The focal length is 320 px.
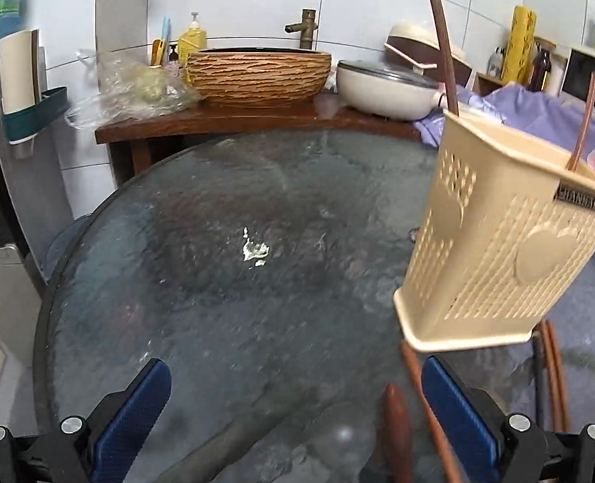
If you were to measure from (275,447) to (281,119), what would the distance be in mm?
640

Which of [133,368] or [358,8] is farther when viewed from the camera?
[358,8]

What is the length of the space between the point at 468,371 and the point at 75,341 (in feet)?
0.989

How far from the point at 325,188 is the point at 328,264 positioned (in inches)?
5.91

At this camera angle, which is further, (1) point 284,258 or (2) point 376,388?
(1) point 284,258

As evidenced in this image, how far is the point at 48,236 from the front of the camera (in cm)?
63.8

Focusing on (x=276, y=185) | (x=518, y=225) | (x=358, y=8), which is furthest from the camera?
(x=358, y=8)

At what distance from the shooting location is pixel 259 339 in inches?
8.33

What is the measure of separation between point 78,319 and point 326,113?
2.226 feet

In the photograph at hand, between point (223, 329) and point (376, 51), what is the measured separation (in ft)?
3.749

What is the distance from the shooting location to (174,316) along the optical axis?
221 mm

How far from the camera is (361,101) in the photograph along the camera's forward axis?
727mm

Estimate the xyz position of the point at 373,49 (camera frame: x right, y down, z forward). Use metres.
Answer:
(0.275, -0.716, 0.979)

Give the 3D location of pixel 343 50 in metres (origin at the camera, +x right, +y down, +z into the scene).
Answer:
(0.162, -0.693, 0.977)

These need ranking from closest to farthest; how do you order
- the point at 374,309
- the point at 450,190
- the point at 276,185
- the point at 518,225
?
the point at 518,225 < the point at 450,190 < the point at 374,309 < the point at 276,185

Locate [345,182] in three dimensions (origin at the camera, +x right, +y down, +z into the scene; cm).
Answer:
(6.5, -8.2, 42.3)

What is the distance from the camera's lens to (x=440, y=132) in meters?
0.730

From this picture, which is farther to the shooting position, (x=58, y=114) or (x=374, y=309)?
(x=58, y=114)

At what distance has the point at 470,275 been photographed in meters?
0.163

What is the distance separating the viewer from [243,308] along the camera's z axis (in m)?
0.233

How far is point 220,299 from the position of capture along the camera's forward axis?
23.9 centimetres

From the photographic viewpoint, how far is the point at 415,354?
20.3 centimetres

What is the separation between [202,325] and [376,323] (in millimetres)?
132
